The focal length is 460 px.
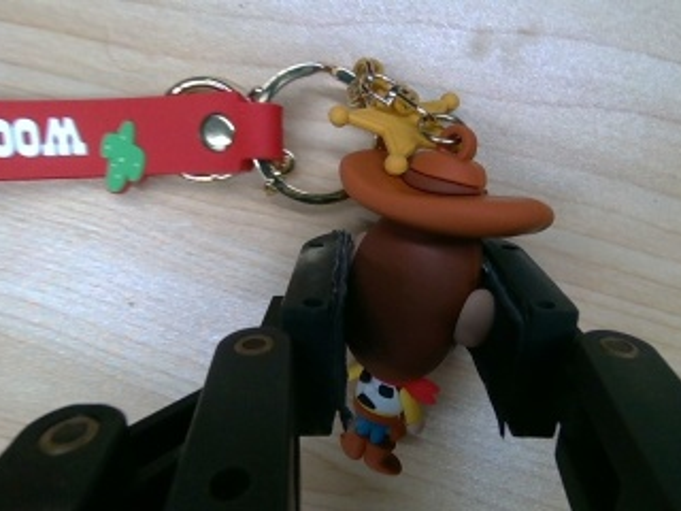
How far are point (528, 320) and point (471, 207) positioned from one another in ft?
0.06

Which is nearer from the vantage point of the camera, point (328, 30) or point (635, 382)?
point (635, 382)

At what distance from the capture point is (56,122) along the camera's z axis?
0.10 m

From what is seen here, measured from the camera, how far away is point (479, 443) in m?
0.11

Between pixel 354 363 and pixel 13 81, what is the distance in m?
0.10

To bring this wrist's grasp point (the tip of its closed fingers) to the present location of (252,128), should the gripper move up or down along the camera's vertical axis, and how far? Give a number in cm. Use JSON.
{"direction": "up", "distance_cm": 3.2}

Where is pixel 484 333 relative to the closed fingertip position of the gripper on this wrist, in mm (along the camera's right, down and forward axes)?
(9, 7, -34)

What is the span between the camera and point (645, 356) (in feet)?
0.21

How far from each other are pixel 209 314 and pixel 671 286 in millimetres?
112

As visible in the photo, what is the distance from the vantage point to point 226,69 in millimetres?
107

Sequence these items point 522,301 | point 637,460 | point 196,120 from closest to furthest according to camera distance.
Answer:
1. point 637,460
2. point 522,301
3. point 196,120

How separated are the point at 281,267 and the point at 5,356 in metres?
0.07

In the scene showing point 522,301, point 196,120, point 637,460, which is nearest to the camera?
point 637,460

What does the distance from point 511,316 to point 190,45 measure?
90 millimetres

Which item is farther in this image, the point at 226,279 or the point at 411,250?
the point at 226,279

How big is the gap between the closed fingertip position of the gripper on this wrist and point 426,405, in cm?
3.1

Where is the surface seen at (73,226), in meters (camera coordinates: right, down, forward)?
(-0.062, -0.007, 0.112)

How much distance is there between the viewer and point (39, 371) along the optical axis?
4.58 inches

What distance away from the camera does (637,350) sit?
0.213ft

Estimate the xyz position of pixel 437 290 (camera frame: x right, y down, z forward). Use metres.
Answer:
(0.015, 0.006, 0.073)

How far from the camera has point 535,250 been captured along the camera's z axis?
0.354 ft

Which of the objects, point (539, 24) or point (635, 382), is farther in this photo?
point (539, 24)

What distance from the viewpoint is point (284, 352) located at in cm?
6.7

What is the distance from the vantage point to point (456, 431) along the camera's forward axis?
113 mm

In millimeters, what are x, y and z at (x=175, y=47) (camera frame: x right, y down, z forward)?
(-37, -47, 107)

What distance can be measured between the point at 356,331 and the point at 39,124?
0.08m

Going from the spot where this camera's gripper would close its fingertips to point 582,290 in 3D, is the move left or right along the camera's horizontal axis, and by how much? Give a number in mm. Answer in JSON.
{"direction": "right", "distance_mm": 43}
